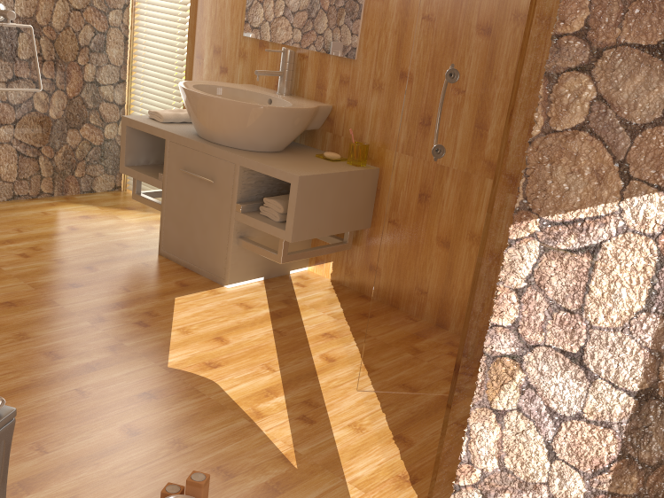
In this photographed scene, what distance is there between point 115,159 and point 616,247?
354 cm

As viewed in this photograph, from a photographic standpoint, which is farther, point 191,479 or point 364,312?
point 364,312

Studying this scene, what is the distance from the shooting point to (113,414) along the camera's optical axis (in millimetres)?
2280

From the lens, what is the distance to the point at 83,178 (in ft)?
14.3

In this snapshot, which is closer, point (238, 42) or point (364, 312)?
point (364, 312)

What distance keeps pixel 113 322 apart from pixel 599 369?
1904 millimetres

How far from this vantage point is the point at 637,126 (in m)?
1.38

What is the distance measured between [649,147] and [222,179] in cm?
215

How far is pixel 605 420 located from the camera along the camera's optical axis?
1493mm

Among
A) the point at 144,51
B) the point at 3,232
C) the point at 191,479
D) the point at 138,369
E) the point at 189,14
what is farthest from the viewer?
the point at 144,51

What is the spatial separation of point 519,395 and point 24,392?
149 cm

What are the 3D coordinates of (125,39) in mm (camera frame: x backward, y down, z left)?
(-4308, -1120, 1103)

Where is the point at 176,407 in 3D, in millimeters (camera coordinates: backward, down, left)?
(-2363, 476, 466)

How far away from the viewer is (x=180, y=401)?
94.3 inches

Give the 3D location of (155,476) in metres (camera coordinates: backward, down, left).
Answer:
(-2.02, 0.59, 0.45)

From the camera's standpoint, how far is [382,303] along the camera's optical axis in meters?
2.47

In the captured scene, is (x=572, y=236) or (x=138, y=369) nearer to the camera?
(x=572, y=236)

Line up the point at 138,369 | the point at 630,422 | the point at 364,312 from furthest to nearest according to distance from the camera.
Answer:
the point at 364,312 > the point at 138,369 > the point at 630,422

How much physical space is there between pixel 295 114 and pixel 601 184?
1968mm

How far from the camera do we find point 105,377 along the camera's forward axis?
2.48m

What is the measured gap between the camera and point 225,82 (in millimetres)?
3689

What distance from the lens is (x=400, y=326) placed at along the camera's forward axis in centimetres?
251

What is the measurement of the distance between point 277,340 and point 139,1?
7.46 feet
